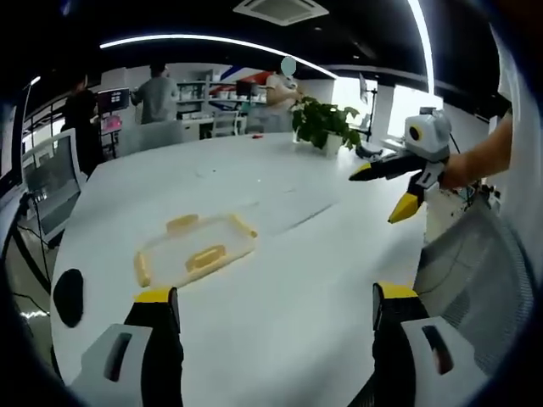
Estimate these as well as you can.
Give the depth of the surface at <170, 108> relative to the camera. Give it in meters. Around 1.657 meters.
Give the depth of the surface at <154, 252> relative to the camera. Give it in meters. Around 0.240 meters.
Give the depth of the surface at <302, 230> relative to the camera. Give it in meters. Around 0.332 meters.
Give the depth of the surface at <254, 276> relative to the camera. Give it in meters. Around 0.232 meters.
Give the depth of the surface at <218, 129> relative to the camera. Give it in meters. Around 2.811 meters.
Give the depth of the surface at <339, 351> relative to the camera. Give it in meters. Around 0.139 meters.
